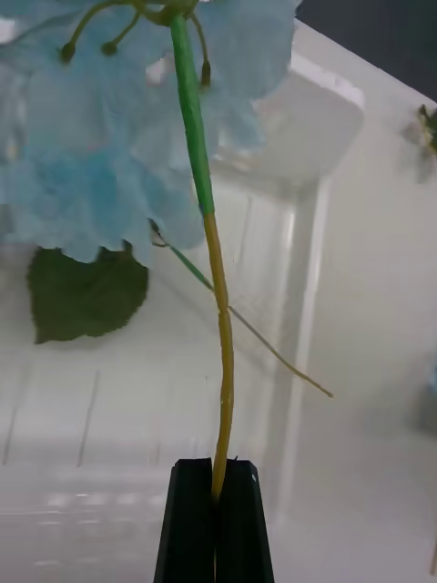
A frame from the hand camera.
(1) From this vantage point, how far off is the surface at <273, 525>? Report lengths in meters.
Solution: 0.338 m
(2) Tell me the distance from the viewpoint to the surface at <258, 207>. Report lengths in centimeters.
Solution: 34.9 cm
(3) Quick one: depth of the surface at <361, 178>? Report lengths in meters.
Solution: 0.417 m
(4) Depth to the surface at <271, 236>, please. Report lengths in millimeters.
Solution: 353 mm
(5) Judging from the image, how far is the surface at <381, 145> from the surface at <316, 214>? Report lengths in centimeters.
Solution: 17.1 cm
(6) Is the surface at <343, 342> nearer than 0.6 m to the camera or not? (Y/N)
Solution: Y
